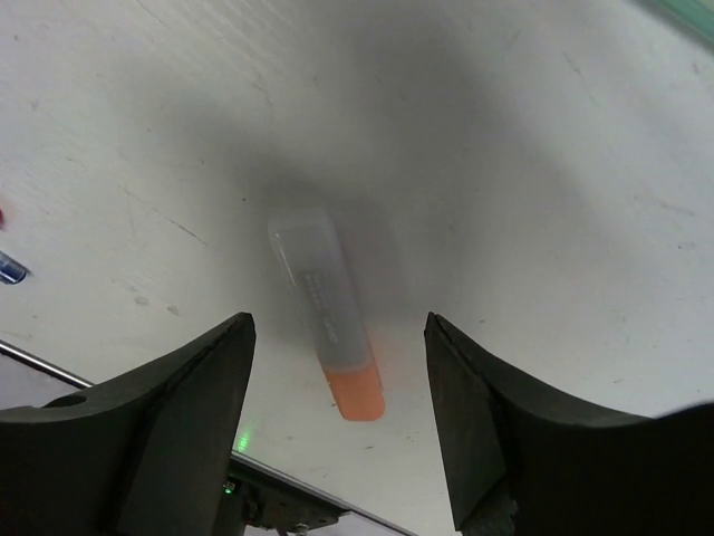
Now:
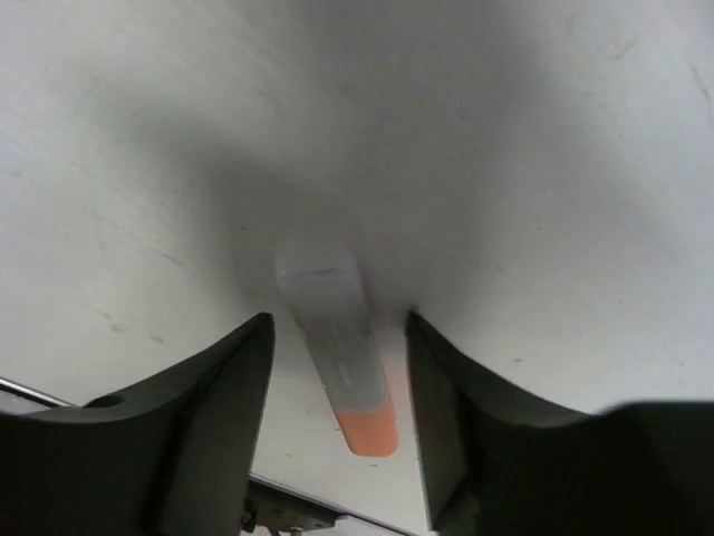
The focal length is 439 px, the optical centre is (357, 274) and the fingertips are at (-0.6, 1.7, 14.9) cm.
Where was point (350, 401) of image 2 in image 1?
[336, 358]
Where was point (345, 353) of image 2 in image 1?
[328, 307]
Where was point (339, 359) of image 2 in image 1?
[324, 313]
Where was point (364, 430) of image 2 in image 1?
[352, 391]
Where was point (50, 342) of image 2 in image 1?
[83, 318]
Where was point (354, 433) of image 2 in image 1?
[343, 395]
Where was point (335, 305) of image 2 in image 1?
[316, 256]
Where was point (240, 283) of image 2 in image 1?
[242, 251]
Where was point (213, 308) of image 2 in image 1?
[220, 278]
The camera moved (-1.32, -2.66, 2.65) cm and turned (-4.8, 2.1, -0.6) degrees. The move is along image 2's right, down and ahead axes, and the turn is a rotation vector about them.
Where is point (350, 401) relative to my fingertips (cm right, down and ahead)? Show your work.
Match in image 1: (336, 358)
Lens distortion: small
With the camera's turn undone = (336, 358) rotated by (4.8, -2.1, 0.6) degrees = (320, 320)
Parallax in y = 320 - 401 = -81 px
Pixels from centre = 320 - 274 = 46 px
Depth = (focal length × move down - pixels from centre × move ahead) / parallax = (439 × (-2.66) - 46 × 2.65) / (-81) = (-1167.74 - 121.9) / (-81) = -1289.64 / (-81) = 15.9 cm
Right of the camera = (x - centre x) × depth / focal length = (350 - 357) × 15.9 / 439 = -0.3 cm
Down from the camera = (y - centre y) × depth / focal length = (401 - 274) × 15.9 / 439 = 4.6 cm
Offset = (right, down, depth) - fingertips = (-0.3, 4.6, 15.9) - (-0.6, 1.7, 14.9) = (0.3, 2.9, 1.0) cm
Between the fingers? no
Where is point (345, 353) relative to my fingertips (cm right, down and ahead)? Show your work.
Match in image 1: (328, 307)
Lens distortion: small
With the camera's turn undone = (328, 307) rotated by (4.8, -2.1, 0.6) degrees = (312, 270)
Parallax in y = 270 - 353 = -83 px
Pixels from centre = 270 - 274 = -4 px
Depth = (focal length × move down - pixels from centre × move ahead) / parallax = (439 × (-2.66) - (-4) × 2.65) / (-83) = (-1167.74 - (-10.6)) / (-83) = -1157.14 / (-83) = 13.9 cm
Right of the camera = (x - centre x) × depth / focal length = (345 - 357) × 13.9 / 439 = -0.4 cm
Down from the camera = (y - centre y) × depth / focal length = (353 - 274) × 13.9 / 439 = 2.5 cm
Offset = (right, down, depth) - fingertips = (-0.4, 2.5, 13.9) - (-0.6, 1.7, 14.9) = (0.2, 0.8, -1.0) cm
Between the fingers? yes
